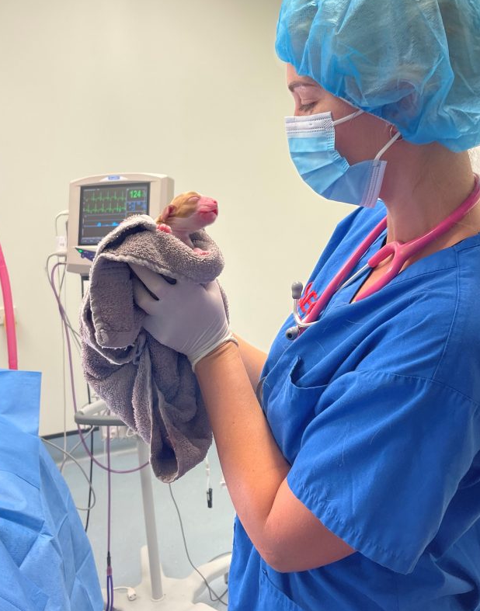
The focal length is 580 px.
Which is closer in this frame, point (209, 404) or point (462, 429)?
point (462, 429)

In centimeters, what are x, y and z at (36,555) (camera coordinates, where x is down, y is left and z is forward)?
(48, 39, 112)

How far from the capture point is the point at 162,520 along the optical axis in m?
2.42

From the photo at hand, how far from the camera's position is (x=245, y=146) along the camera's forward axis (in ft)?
9.89

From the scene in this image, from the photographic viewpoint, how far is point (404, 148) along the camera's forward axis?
2.36ft

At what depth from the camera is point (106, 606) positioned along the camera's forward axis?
1795mm

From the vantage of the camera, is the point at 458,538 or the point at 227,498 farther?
the point at 227,498

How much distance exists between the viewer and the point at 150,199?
161cm

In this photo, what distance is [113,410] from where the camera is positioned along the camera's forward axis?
886mm

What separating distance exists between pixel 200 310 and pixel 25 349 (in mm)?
2231

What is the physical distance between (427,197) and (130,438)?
2272 mm

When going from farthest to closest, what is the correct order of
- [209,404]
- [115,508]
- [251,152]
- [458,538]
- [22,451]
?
[251,152], [115,508], [22,451], [209,404], [458,538]

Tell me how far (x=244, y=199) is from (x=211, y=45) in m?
0.76

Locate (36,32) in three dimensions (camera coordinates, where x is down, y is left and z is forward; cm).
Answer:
(-121, 90, 262)

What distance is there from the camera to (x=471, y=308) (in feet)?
2.01

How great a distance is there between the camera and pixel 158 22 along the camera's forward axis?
2778mm

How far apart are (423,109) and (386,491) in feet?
1.41

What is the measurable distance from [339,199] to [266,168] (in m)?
2.37

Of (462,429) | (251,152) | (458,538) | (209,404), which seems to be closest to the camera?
(462,429)

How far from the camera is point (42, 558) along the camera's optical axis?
44.3 inches

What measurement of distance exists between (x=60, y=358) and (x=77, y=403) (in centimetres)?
25

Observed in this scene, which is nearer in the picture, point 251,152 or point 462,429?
point 462,429

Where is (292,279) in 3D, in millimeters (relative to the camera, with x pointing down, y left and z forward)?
(-144, -297, 3275)
